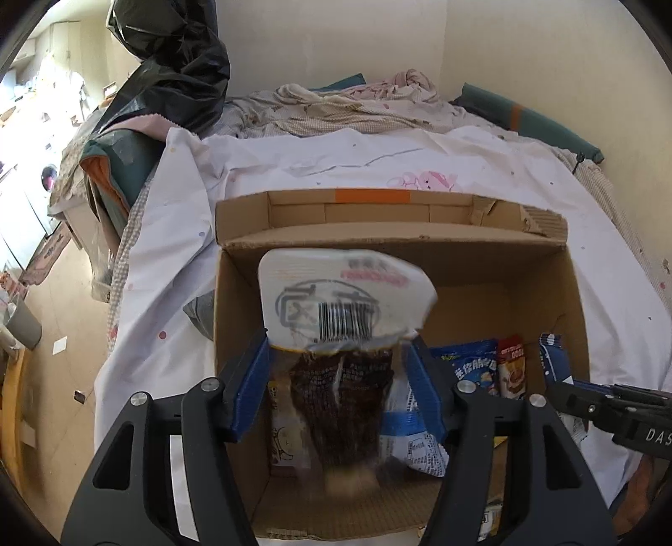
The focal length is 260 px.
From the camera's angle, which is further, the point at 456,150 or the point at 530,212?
the point at 456,150

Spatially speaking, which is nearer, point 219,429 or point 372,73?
point 219,429

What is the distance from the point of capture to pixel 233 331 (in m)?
0.148

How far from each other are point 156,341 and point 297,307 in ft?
0.832

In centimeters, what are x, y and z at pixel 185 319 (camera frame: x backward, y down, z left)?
(-26.8, 6.0, 18.2)

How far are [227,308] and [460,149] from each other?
72.5 centimetres

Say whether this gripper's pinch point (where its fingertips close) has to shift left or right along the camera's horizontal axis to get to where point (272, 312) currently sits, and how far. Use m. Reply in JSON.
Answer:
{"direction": "left", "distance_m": 0.028}

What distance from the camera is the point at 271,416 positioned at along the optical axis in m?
0.190

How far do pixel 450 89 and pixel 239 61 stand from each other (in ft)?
4.361

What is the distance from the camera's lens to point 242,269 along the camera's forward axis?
16.6cm

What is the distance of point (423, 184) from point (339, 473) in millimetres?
485

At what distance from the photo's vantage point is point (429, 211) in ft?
1.069

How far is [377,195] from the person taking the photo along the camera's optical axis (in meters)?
0.319

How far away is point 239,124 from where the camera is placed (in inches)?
30.85

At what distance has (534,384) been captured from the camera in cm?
19.3

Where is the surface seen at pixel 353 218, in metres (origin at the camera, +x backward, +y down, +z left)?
(-0.320, -0.063, -0.020)

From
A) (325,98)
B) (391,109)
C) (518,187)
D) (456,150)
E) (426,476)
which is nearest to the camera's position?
(426,476)

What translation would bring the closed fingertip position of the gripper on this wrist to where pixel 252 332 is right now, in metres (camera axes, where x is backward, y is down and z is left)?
(-0.053, 0.013, 0.064)

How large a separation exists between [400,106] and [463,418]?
94.2cm

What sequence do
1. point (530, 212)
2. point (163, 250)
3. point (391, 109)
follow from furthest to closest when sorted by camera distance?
point (391, 109), point (163, 250), point (530, 212)

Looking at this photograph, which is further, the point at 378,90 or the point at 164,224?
the point at 378,90

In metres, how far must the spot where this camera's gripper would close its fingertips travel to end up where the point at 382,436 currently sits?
0.094

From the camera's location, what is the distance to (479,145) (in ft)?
2.021

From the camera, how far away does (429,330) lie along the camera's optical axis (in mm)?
232

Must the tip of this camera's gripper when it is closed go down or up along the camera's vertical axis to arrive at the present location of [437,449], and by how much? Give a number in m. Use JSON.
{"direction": "down", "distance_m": 0.095}

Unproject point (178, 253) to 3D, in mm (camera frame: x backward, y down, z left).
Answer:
(-317, -22, 226)

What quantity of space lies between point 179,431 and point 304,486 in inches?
6.37
